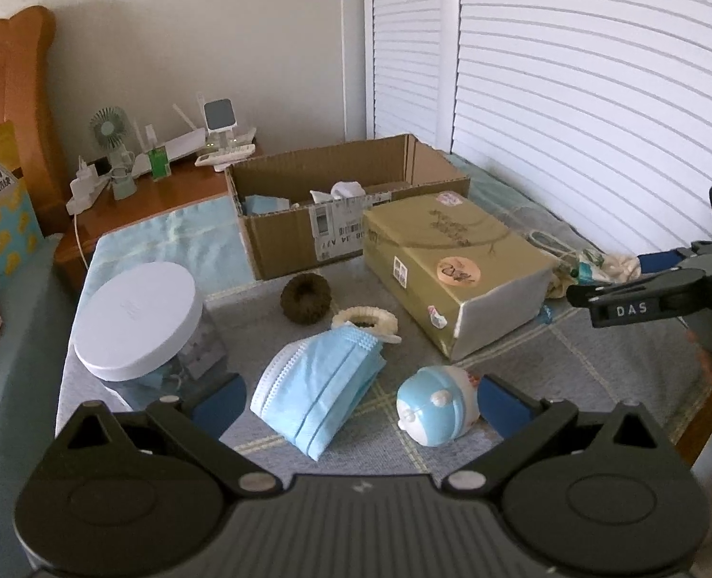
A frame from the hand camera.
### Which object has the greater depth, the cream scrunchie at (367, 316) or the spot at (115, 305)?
cream scrunchie at (367, 316)

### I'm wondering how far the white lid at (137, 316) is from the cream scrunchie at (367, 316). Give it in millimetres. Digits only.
165

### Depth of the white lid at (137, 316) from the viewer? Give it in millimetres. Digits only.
193

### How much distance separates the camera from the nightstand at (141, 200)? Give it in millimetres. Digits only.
620

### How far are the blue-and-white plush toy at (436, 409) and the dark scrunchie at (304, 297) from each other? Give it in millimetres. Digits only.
157

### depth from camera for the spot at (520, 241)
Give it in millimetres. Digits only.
253

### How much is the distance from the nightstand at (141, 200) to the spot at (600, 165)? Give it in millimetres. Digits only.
781

